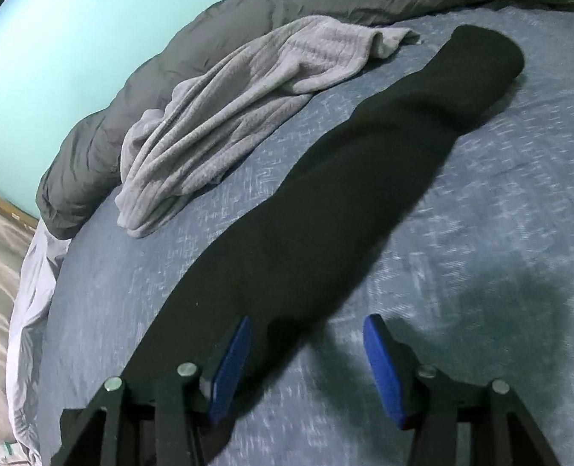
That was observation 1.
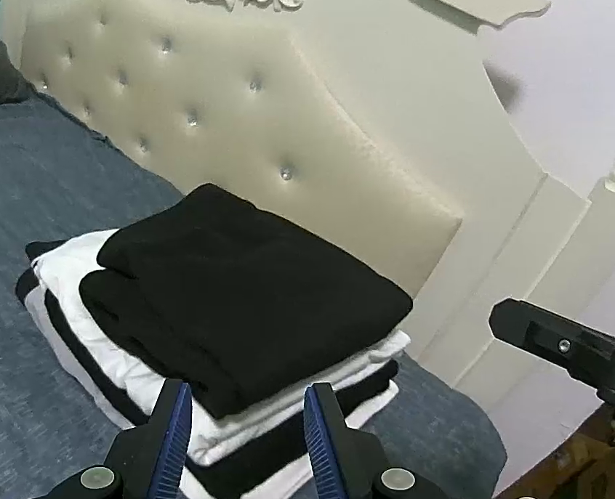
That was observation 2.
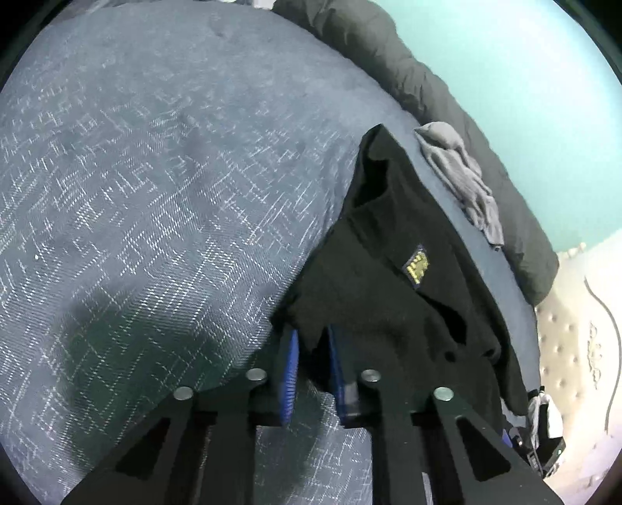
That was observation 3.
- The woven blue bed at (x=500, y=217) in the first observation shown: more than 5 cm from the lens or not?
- Yes
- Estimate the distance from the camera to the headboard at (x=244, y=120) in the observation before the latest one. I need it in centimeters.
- Roughly 66.0 cm.
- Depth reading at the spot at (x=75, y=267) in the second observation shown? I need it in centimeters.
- Approximately 41.2 cm.
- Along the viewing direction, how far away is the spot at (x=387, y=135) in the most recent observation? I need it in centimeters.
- 27.2 cm or so.
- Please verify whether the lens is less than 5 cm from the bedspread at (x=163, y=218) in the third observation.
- No
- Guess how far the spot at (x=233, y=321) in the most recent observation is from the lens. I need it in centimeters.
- Its depth is about 10.9 cm.
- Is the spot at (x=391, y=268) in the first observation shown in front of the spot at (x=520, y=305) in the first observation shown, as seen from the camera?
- No
